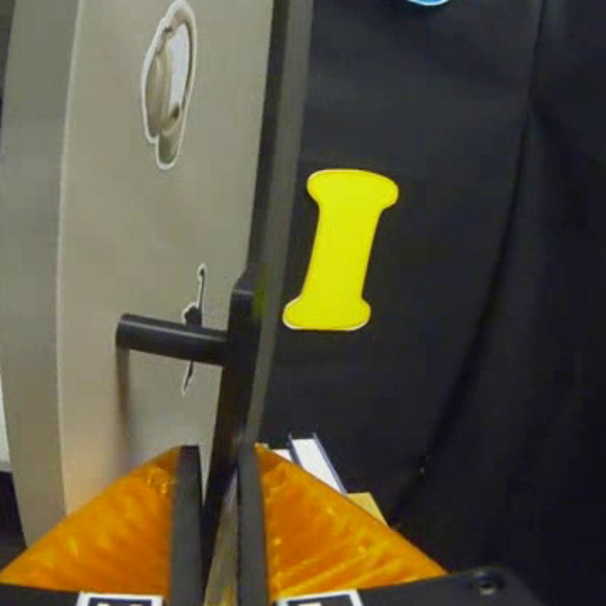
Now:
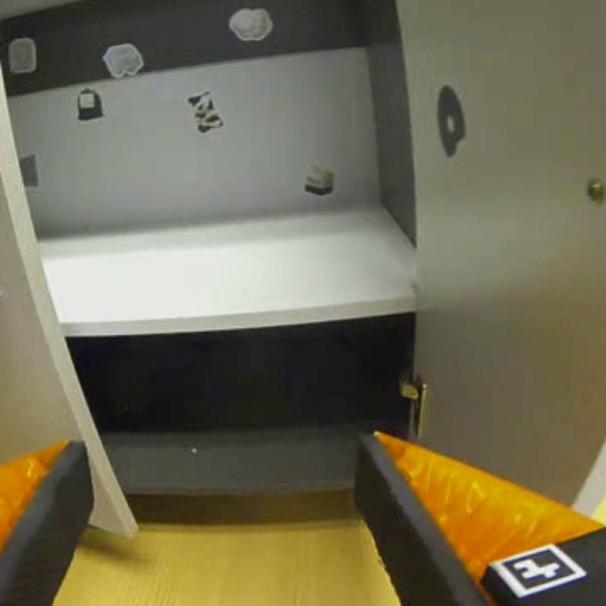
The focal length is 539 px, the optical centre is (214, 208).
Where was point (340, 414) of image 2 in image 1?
hidden
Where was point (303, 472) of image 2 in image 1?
hidden
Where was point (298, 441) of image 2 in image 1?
hidden
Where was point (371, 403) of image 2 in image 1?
hidden
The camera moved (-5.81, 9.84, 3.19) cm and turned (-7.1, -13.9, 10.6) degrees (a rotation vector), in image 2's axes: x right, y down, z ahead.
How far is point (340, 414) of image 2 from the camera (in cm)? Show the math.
Same point in image 1: hidden, so can't triangulate
Depth by eye ≈ 50.0 cm
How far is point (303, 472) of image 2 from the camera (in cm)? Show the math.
Same point in image 1: hidden, so can't triangulate
Depth by eye ≈ 43.1 cm
